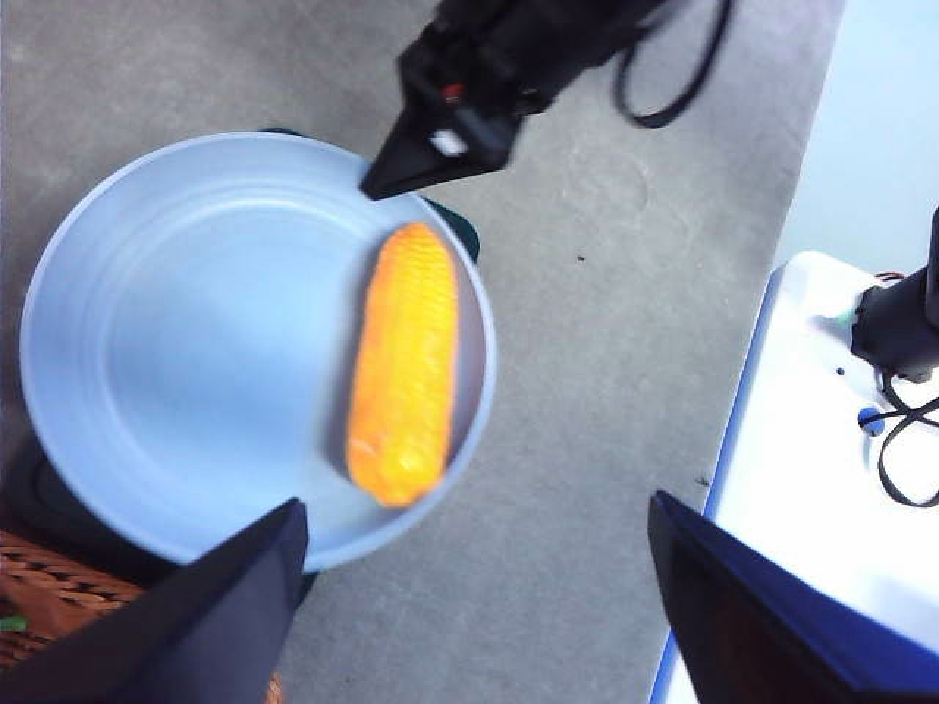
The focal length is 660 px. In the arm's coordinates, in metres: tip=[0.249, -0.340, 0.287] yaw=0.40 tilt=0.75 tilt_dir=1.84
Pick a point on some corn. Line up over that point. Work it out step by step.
Corn: pixel (405, 365)
Spot straight below the gripper: (426, 584)
Gap right in the picture ≈ -0.015 m
Gap up in the picture ≈ 0.094 m
Picture right, in the arm's axes = (cos(yaw), sin(yaw)) = (cos(0.40), sin(0.40)) = (0.921, 0.389)
Picture up, in the arm's axes = (-sin(yaw), cos(yaw)) = (-0.389, 0.921)
Move = gap right × picture right + gap up × picture up = -0.015 × (0.921, 0.389) + 0.094 × (-0.389, 0.921) = (-0.050, 0.081) m
Goal = tip + move = (0.249, -0.340) + (-0.050, 0.081) = (0.199, -0.259) m
Length of the move = √((-0.050)² + 0.081²) = 0.095 m
Already lined up (within 0.02 m)? 0.095 ≥ 0.02, so no
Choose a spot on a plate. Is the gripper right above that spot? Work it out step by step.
Plate: pixel (194, 308)
Spot straight below the gripper: (426, 584)
Gap right in the picture ≈ -0.120 m
Gap up in the picture ≈ 0.125 m
Picture right, in the arm's axes = (cos(yaw), sin(yaw)) = (cos(0.40), sin(0.40)) = (0.921, 0.389)
Picture up, in the arm's axes = (-sin(yaw), cos(yaw)) = (-0.389, 0.921)
Move = gap right × picture right + gap up × picture up = -0.120 × (0.921, 0.389) + 0.125 × (-0.389, 0.921) = (-0.159, 0.068) m
Goal = tip + move = (0.249, -0.340) + (-0.159, 0.068) = (0.090, -0.272) m
Length of the move = √((-0.159)² + 0.068²) = 0.173 m
Lined up (within 0.02 m)? 0.173 ≥ 0.02, so no
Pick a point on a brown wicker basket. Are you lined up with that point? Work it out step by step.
Brown wicker basket: pixel (79, 593)
Spot straight below the gripper: (426, 584)
Gap right in the picture ≈ -0.148 m
Gap up in the picture ≈ -0.007 m
Picture right, in the arm's axes = (cos(yaw), sin(yaw)) = (cos(0.40), sin(0.40)) = (0.921, 0.389)
Picture up, in the arm's axes = (-sin(yaw), cos(yaw)) = (-0.389, 0.921)
Move = gap right × picture right + gap up × picture up = -0.148 × (0.921, 0.389) + (-0.007) × (-0.389, 0.921) = (-0.134, -0.064) m
Goal = tip + move = (0.249, -0.340) + (-0.134, -0.064) = (0.115, -0.404) m
Length of the move = √((-0.134)² + (-0.064)²) = 0.148 m
Lined up (within 0.02 m)? 0.148 ≥ 0.02, so no
